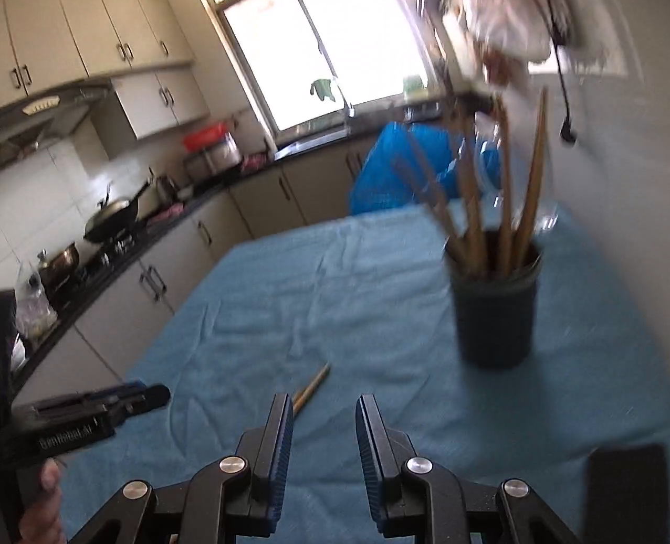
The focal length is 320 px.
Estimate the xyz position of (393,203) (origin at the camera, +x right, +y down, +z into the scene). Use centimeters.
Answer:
(14.9, -18.0, 81.3)

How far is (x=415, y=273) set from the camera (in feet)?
1.338

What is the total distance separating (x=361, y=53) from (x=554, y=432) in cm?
211.9

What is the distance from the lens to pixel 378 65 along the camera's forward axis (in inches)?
66.87

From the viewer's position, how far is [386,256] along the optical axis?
470 mm

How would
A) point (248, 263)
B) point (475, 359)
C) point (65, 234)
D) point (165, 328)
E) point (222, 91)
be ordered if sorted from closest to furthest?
1. point (475, 359)
2. point (165, 328)
3. point (248, 263)
4. point (65, 234)
5. point (222, 91)

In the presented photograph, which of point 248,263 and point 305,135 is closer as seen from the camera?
point 248,263

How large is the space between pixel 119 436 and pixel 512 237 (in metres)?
0.492

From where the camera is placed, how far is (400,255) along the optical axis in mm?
459

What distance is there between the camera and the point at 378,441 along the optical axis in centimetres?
8.5

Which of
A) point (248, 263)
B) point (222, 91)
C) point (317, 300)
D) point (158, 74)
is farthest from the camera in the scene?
point (222, 91)

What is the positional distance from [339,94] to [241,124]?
0.743 metres

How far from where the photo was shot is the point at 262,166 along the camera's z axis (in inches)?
62.77

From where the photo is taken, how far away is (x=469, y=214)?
0.252 meters

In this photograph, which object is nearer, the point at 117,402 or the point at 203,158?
the point at 117,402

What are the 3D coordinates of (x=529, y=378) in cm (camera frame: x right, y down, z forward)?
(16.4, 8.2, 22.4)

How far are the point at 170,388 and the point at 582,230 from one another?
0.615 meters

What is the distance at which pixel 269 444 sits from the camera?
84 mm

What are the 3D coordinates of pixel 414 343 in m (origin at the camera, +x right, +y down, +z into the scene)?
(0.078, 0.069, 0.306)

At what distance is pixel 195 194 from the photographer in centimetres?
165.8

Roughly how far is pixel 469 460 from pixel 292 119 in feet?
7.386

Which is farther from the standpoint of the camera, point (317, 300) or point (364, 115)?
point (364, 115)

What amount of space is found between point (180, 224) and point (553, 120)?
4.740 ft
